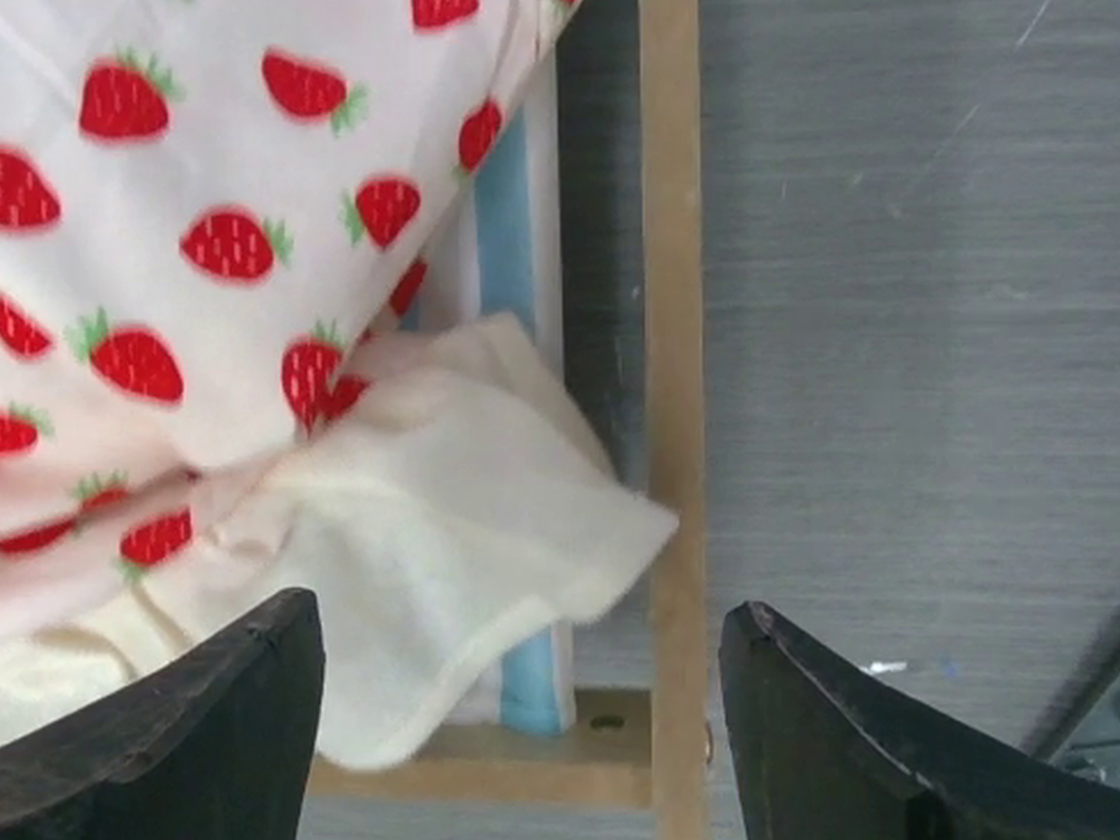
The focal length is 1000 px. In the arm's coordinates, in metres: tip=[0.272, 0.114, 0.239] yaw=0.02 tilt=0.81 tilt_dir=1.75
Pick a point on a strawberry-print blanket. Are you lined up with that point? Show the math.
Strawberry-print blanket: at (19, 184)
Where the gripper would land if it went straight down: (574, 557)
Offset right in the picture ≈ -0.099 m
Offset up in the picture ≈ 0.073 m
Picture right, in the arm's axes = (cos(yaw), sin(yaw)) = (cos(0.02), sin(0.02)) = (1.000, 0.020)
Picture up, in the arm's axes = (-sin(yaw), cos(yaw)) = (-0.020, 1.000)
Move = offset right × picture right + offset up × picture up = -0.099 × (1.000, 0.020) + 0.073 × (-0.020, 1.000) = (-0.100, 0.071) m
Goal = tip + move = (0.272, 0.114) + (-0.100, 0.071) = (0.172, 0.185) m
Distance to move = √((-0.100)² + 0.071²) = 0.123 m
Lined up (within 0.02 m)? 0.123 ≥ 0.02, so no
